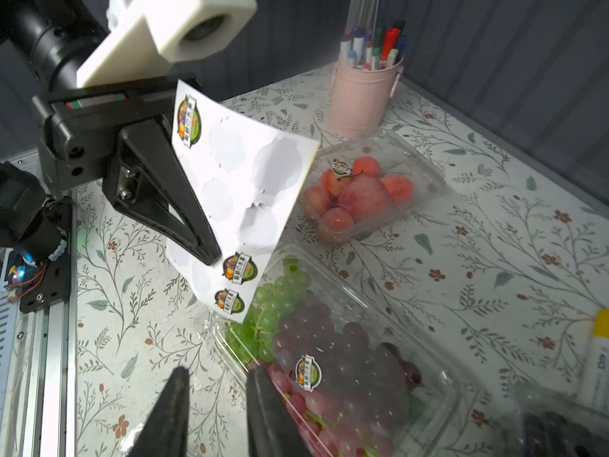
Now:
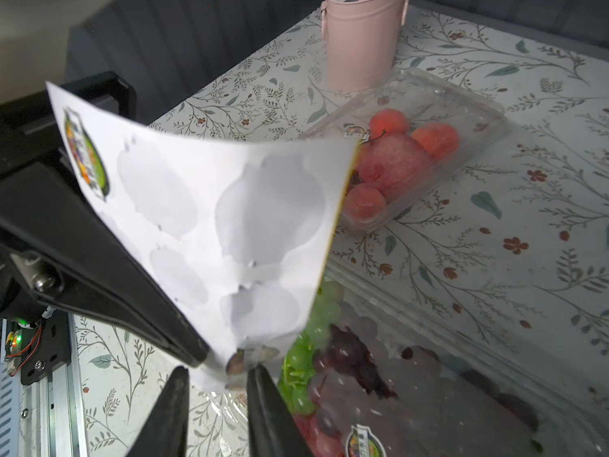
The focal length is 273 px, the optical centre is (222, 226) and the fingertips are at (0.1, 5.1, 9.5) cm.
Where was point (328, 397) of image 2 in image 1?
[287, 346]
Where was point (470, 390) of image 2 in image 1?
[384, 357]
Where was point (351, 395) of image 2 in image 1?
[303, 345]
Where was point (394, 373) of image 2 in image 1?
[336, 339]
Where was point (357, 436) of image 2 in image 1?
[304, 362]
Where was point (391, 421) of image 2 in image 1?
[329, 364]
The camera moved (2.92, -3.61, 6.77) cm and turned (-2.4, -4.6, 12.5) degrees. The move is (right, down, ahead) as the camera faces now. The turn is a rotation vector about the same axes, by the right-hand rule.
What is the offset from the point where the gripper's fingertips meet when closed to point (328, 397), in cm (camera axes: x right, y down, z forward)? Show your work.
Same point in image 1: (287, 346)
Lens distortion: small
Corrected for the turn = (287, 346) rotated by (2.4, 4.6, -12.5) degrees = (333, 316)
Parallax in y = 316 - 397 = -81 px
Pixels from centre = 316 - 226 = 90 px
Depth = (focal length * move down - pixels from centre * move ahead) / parallax = (273 * (-3.61) - 90 * 6.77) / (-81) = (-985.53 - 609.3) / (-81) = -1594.83 / (-81) = 19.7 cm
Right of the camera ≈ 7.8 cm
Down from the camera ≈ 11.5 cm
From the fingertips = (right, down, depth) - fingertips = (7.8, 11.5, 19.7) - (0.1, 5.1, 9.5) = (7.7, 6.4, 10.2) cm
Between the fingers? no
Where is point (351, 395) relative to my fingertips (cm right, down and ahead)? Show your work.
Same point in image 1: (303, 345)
Lens distortion: small
Corrected for the turn = (303, 345) rotated by (2.4, 4.6, -12.5) degrees = (349, 312)
Parallax in y = 312 - 395 = -83 px
Pixels from centre = 312 - 226 = 86 px
Depth = (focal length * move down - pixels from centre * move ahead) / parallax = (273 * (-3.61) - 86 * 6.77) / (-83) = (-985.53 - 582.22) / (-83) = -1567.75 / (-83) = 18.9 cm
Right of the camera ≈ 9.0 cm
Down from the camera ≈ 10.9 cm
From the fingertips = (right, down, depth) - fingertips = (9.0, 10.9, 18.9) - (0.1, 5.1, 9.5) = (8.9, 5.8, 9.4) cm
Between the fingers? no
